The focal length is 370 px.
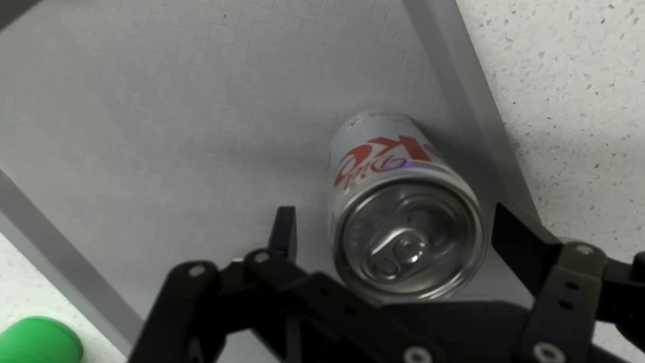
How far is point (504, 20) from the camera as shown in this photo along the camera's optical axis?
198 millimetres

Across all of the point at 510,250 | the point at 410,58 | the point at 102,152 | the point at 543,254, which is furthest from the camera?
the point at 102,152

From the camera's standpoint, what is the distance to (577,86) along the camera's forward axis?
20.9 cm

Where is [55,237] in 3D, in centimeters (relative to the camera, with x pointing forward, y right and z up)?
(25.2, -18.5, -4.1)

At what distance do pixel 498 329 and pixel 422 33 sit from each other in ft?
0.523

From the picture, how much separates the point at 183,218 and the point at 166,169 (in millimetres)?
36

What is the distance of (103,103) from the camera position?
0.219m

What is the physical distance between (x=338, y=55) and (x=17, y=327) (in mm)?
313

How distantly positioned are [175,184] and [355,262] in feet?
0.490

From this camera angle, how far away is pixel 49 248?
249mm

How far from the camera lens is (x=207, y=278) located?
10.2 cm

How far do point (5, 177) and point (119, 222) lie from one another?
75 millimetres

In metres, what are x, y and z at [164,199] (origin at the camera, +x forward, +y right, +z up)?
(0.243, -0.106, -0.015)

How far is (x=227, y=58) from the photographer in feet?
0.680

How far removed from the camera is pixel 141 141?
0.747 ft

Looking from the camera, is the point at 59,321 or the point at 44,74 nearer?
the point at 44,74

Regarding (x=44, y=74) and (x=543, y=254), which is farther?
(x=44, y=74)

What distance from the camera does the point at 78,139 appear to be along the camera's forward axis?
22.9cm

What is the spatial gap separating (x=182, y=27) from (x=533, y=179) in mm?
227

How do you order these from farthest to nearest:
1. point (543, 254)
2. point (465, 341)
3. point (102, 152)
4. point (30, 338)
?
point (30, 338) > point (102, 152) > point (543, 254) > point (465, 341)

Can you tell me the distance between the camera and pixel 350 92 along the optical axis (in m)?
0.212

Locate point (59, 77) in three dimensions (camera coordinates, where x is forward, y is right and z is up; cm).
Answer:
(21.5, -15.5, 5.8)

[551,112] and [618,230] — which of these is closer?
[551,112]
